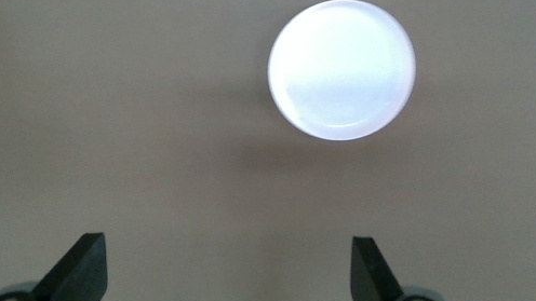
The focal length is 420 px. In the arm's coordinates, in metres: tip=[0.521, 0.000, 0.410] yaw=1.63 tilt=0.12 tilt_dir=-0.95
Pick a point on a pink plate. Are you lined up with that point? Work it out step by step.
Pink plate: pixel (343, 69)
Spot straight below the gripper: (279, 85)
Error right in the image ≈ 0.084 m
Error up in the image ≈ 0.020 m
Image right, in the arm's axes = (cos(yaw), sin(yaw)) = (cos(1.63), sin(1.63)) = (-0.059, 0.998)
Image up, in the arm's axes = (-sin(yaw), cos(yaw)) = (-0.998, -0.059)
Move = error right · image right + error up · image up = 0.084 · (-0.059, 0.998) + 0.020 · (-0.998, -0.059) = (-0.025, 0.083) m
Goal = tip + move = (0.521, 0.000) + (-0.025, 0.083) = (0.496, 0.083) m
Length of the move = √((-0.025)² + 0.083²) = 0.087 m
Lined up (within 0.02 m)? 0.087 ≥ 0.02, so no
